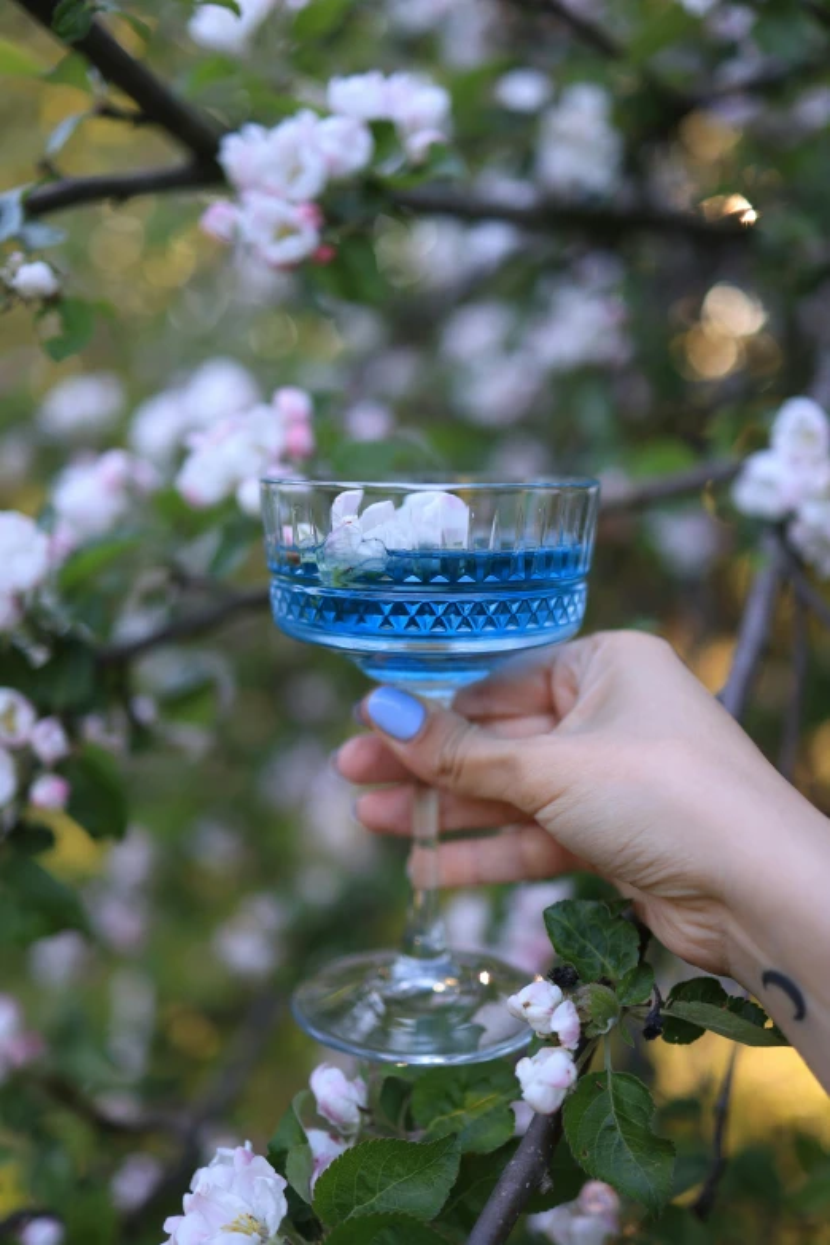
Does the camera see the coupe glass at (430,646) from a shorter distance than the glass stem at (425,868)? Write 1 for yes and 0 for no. 1
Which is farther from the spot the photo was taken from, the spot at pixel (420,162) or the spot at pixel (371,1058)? the spot at pixel (420,162)
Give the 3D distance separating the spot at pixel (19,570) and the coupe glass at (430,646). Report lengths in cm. approx. 18.0cm
